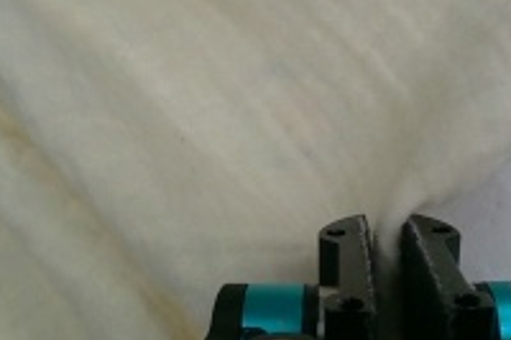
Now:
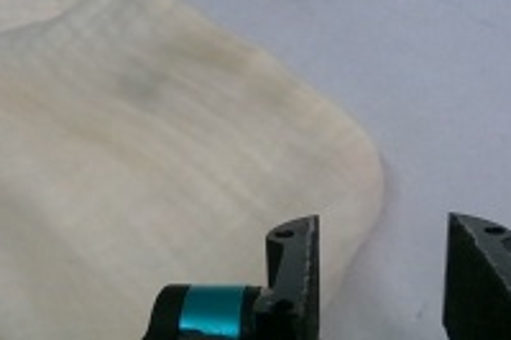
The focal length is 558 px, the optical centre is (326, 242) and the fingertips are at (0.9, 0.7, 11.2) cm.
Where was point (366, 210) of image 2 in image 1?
out of view
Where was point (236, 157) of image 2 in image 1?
[379, 19]
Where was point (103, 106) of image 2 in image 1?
out of view
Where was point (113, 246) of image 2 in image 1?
[226, 129]
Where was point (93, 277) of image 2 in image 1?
[202, 165]
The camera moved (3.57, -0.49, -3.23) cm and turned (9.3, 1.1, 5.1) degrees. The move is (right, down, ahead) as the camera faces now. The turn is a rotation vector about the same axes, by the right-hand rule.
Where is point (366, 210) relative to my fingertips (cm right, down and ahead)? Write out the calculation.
In image 1: out of view, so can't triangulate
Estimated depth ≈ 16.3 cm
Right of the camera = (x − centre x) × depth ÷ focal length = (366 − 326) × 16.3 ÷ 558 = 1.2 cm
Down from the camera = (y − centre y) × depth ÷ focal length = (210 − 242) × 16.3 ÷ 558 = -0.9 cm
From the fingertips = (right, down, depth) − fingertips = (1.2, -0.9, 16.3) − (0.9, 0.7, 11.2) = (0.3, -1.6, 5.1) cm
Between the fingers? no
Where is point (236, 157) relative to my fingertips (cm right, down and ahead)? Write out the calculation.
In image 1: (379, 19)
Lens distortion: small
With the camera's turn undone = (379, 19) rotated by (-9.3, -1.1, -5.1) degrees = (351, 115)
Parallax in x = 351 − 236 = 115 px
Pixels from centre = 351 − 326 = 25 px
Depth = (focal length × move right − pixels from centre × move ahead) ÷ parallax = (558 × 3.57 − 25 × (-3.23)) ÷ 115 = (1992.06 − (-80.75)) ÷ 115 = 2072.81 ÷ 115 = 18.0 cm
Right of the camera = (x − centre x) × depth ÷ focal length = (236 − 326) × 18.0 ÷ 558 = -2.9 cm
Down from the camera = (y − centre y) × depth ÷ focal length = (157 − 242) × 18.0 ÷ 558 = -2.7 cm
From the fingertips = (right, down, depth) − fingertips = (-2.9, -2.7, 18.0) − (0.9, 0.7, 11.2) = (-3.8, -3.4, 6.8) cm
Between the fingers? no
